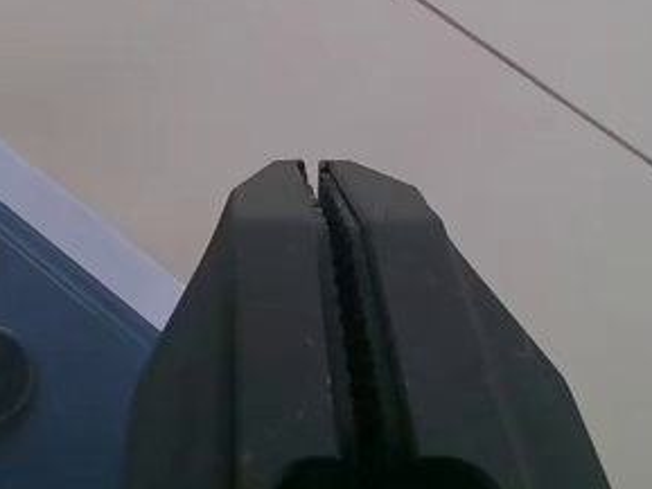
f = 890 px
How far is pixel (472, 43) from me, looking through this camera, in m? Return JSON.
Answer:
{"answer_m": 0.25}
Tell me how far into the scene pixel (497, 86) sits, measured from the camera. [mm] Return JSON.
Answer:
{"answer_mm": 244}
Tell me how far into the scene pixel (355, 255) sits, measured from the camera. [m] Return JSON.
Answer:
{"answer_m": 0.08}
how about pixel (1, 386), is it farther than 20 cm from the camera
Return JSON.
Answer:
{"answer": false}
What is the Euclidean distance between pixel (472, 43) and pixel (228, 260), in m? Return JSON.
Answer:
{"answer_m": 0.19}
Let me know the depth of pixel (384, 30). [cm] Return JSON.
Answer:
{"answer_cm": 24}
